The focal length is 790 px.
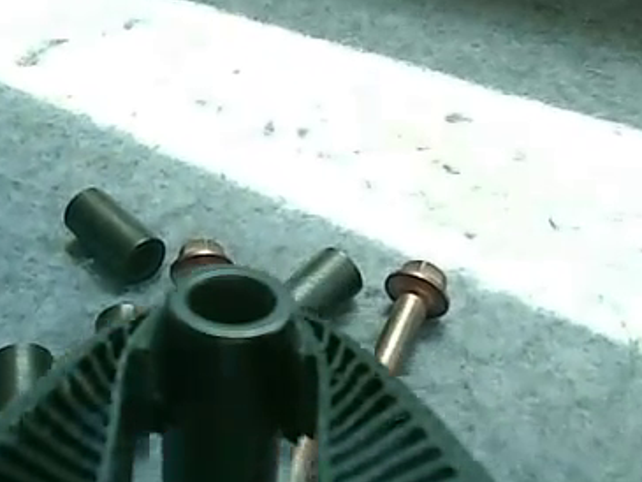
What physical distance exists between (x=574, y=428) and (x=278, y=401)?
0.139 meters

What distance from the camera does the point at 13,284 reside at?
0.844ft

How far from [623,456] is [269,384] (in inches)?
5.77

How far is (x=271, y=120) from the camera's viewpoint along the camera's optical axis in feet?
1.046

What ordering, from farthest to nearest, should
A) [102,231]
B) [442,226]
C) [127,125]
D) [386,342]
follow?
1. [127,125]
2. [442,226]
3. [102,231]
4. [386,342]

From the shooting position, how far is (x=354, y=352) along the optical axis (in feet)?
0.374

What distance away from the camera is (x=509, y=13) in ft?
1.249

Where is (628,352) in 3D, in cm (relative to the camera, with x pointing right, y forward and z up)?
(9.2, 24.8, -3.3)

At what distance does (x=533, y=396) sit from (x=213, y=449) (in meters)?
0.143

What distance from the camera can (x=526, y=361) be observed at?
0.244 metres

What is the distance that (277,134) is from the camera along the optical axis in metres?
0.314

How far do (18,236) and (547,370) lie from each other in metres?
0.178

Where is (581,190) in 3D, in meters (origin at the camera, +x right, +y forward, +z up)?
(0.094, 0.296, 0.019)

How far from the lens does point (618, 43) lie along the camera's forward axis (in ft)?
1.194

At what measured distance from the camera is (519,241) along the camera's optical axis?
10.93 inches

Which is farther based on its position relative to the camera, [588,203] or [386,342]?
[588,203]

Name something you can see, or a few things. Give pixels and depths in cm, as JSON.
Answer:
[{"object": "black sleeve", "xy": [222, 400], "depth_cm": 11.1}]

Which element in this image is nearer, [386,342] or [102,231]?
[386,342]
